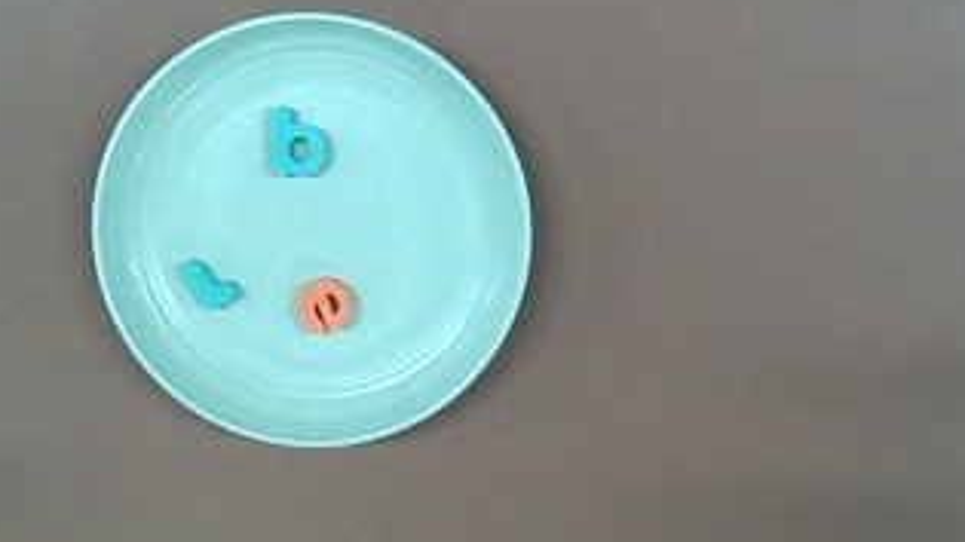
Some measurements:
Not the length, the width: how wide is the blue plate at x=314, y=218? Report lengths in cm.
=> I'd estimate 19.9 cm.
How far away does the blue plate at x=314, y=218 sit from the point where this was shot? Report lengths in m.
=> Somewhere near 0.553 m.
